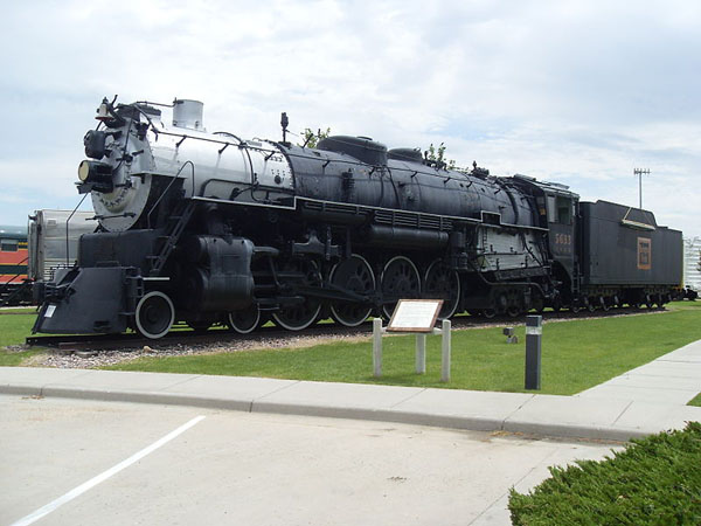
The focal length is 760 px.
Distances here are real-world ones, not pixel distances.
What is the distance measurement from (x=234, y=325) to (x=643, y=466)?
1202 cm

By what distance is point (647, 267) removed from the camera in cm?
2970

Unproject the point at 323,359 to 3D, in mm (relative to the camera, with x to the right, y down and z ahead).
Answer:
(-423, 1487, 11664)

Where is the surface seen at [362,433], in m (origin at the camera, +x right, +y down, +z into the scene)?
(0.11, 1.57, 7.00)

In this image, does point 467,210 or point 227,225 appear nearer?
point 227,225

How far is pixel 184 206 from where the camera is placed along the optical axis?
45.3ft

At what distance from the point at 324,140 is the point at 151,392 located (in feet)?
35.0

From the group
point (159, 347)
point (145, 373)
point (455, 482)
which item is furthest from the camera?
point (159, 347)

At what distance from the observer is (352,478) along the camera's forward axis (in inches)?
216

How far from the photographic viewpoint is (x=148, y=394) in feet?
28.0

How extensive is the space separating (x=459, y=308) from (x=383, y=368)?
411 inches

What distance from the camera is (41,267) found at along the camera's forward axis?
26656 millimetres

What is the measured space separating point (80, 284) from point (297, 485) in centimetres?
877

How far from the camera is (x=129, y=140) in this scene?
544 inches

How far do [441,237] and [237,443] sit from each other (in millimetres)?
12824

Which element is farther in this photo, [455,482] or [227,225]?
[227,225]

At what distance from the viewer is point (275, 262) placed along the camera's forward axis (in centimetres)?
1576

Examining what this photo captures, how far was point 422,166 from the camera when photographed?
19.8 m

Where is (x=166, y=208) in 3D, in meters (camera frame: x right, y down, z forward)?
(-3.34, -0.99, 13.73)

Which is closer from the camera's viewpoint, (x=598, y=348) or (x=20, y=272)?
(x=598, y=348)

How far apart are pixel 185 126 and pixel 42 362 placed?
566 cm

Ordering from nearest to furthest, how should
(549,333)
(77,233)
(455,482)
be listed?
(455,482), (549,333), (77,233)

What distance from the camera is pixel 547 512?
3.26 meters
